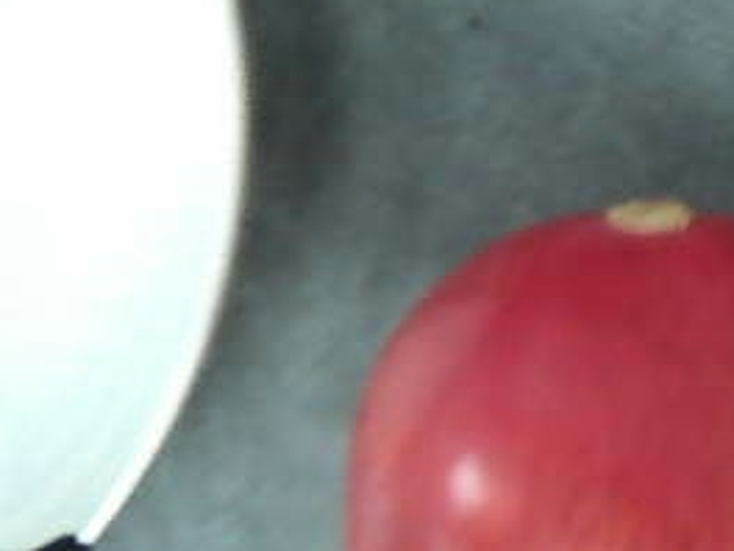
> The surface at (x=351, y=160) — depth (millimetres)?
219
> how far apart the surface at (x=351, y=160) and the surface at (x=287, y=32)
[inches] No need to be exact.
1
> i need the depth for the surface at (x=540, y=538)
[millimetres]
136
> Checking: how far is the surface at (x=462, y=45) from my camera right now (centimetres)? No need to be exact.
21
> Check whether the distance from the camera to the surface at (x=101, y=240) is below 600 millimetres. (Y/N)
Y
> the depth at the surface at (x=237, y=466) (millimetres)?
227
